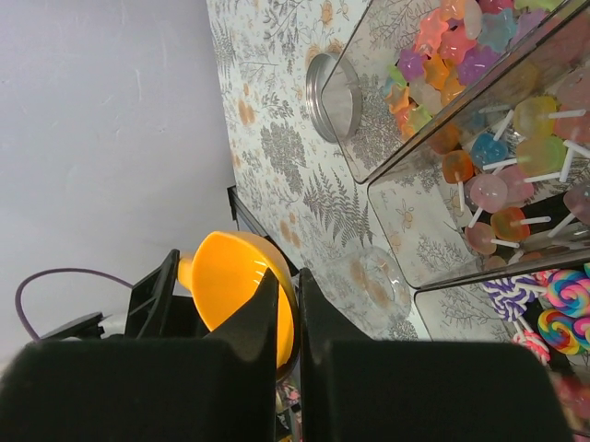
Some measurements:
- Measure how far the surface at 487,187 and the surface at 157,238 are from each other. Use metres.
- I get 0.783 metres.
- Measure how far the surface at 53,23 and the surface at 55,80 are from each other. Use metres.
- I get 0.089 metres.
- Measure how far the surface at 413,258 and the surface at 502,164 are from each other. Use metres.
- I get 0.138 metres.
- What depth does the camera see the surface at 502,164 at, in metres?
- Looks like 0.209 metres.
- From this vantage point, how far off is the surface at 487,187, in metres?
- 0.221 metres.
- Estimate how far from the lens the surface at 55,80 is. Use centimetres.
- That's 62.1 centimetres.
